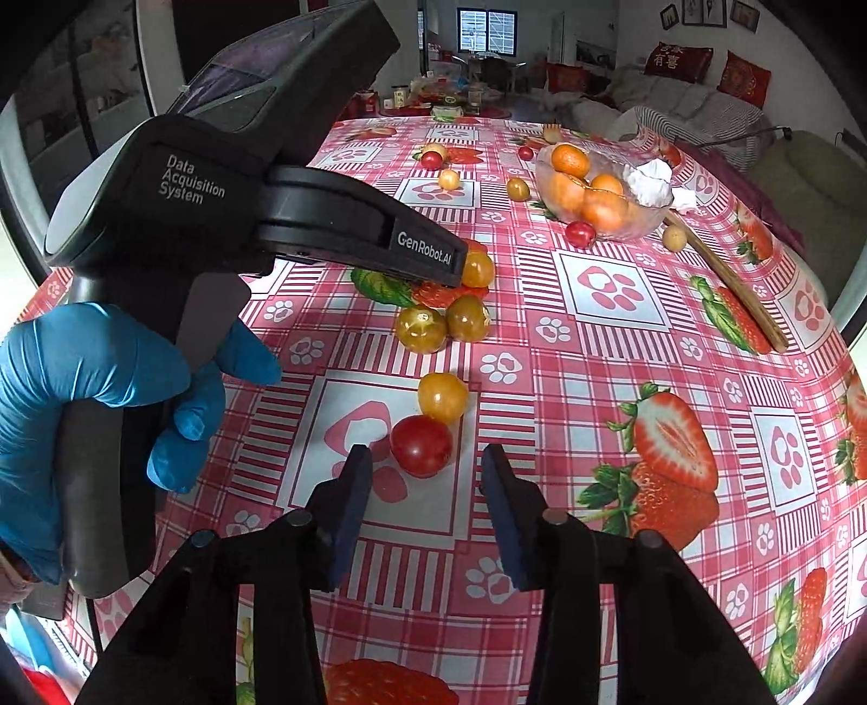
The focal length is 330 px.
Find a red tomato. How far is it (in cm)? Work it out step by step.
Position in the image: (421, 444)
Endpoints: (389, 446), (452, 446)
Span in pixels = 452 - 389 = 63 px
Real span: about 2.2 cm
Depth = focal length * real span / span in pixels = 330 * 2.2 / 63 = 11.5 cm
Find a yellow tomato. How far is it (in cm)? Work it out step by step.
Position in the image: (442, 397)
Endpoints: (418, 385), (467, 407)
Span in pixels = sqrt((467 - 418)^2 + (407 - 385)^2) = 54 px
Real span: about 2.1 cm
Depth = focal length * real span / span in pixels = 330 * 2.1 / 54 = 12.8 cm
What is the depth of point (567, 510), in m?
0.113
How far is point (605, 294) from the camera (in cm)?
18.5
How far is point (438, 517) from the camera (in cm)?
11.5
